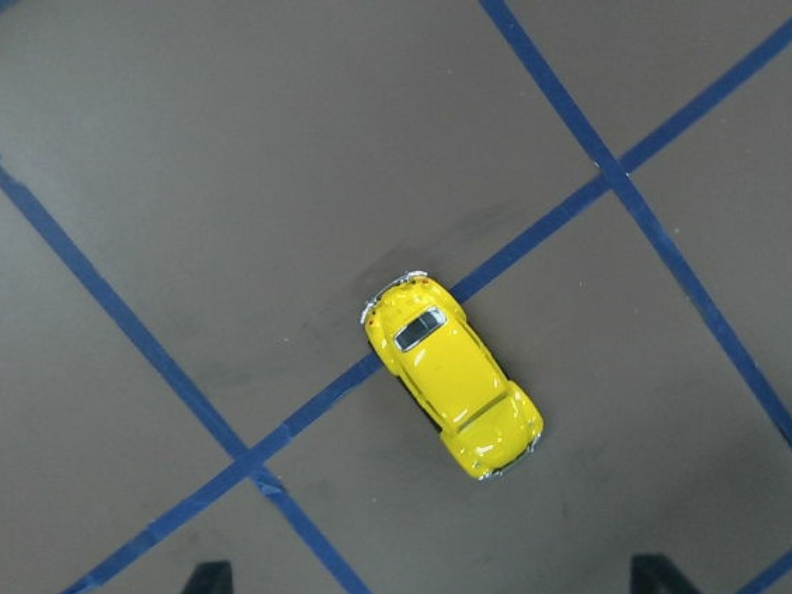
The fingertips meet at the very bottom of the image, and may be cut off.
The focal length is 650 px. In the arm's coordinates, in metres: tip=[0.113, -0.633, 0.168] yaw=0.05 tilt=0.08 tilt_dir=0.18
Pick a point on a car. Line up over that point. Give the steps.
Car: pixel (486, 420)
Going straight down, the gripper lands at: (376, 420)
Gap right in the picture ~ 0.050 m
Gap up in the picture ~ 0.004 m
Picture right, in the arm's axes = (cos(yaw), sin(yaw)) = (cos(0.05), sin(0.05)) = (0.999, 0.050)
Picture up, in the arm's axes = (-sin(yaw), cos(yaw)) = (-0.050, 0.999)
Move = gap right * picture right + gap up * picture up = 0.050 * (0.999, 0.050) + 0.004 * (-0.050, 0.999) = (0.050, 0.006) m
Goal = tip + move = (0.113, -0.633) + (0.050, 0.006) = (0.163, -0.627) m
Distance to move = sqrt(0.050**2 + 0.006**2) = 0.050 m
Lined up to begin with (within 0.02 m)? 0.050 >= 0.02, so no
